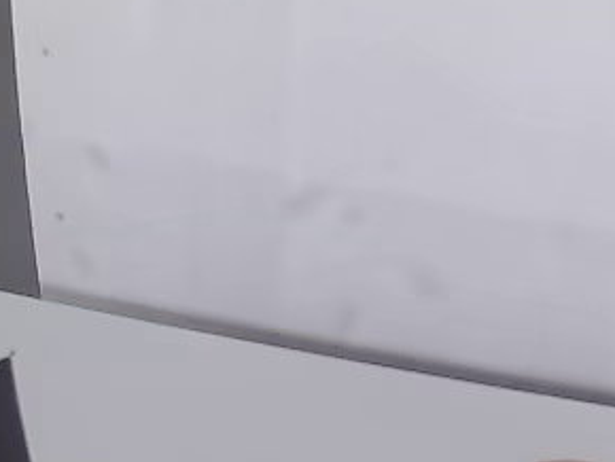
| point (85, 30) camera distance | 828 millimeters |
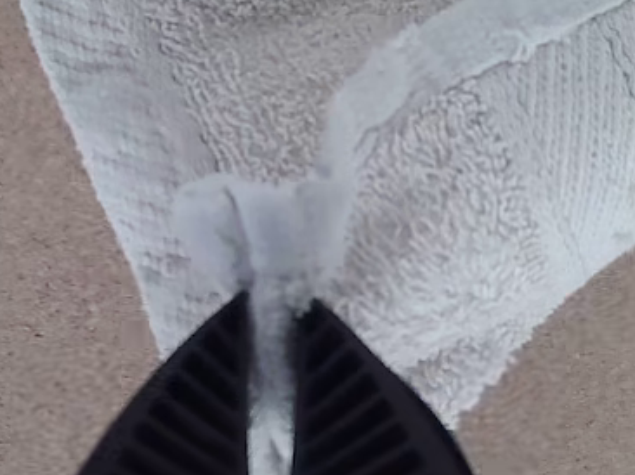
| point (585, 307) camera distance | 213 millimeters |
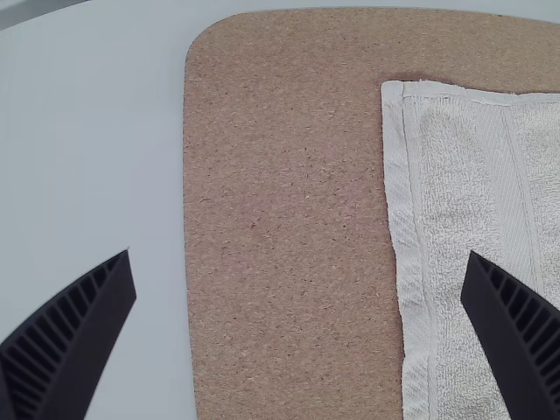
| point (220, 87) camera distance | 267 millimeters |
